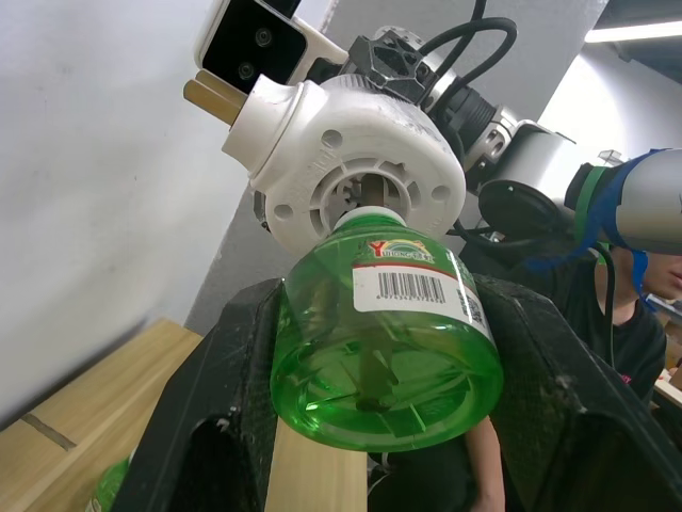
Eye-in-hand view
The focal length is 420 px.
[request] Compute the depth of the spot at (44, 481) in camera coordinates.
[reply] approx. 11.5 in
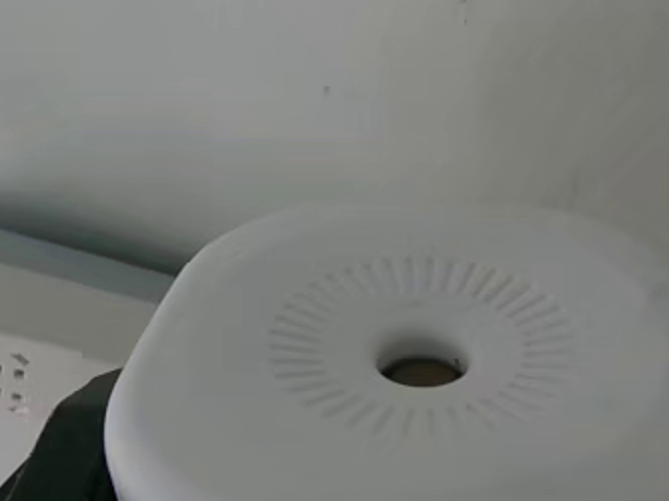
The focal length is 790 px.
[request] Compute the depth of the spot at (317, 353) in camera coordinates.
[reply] approx. 2.8 in
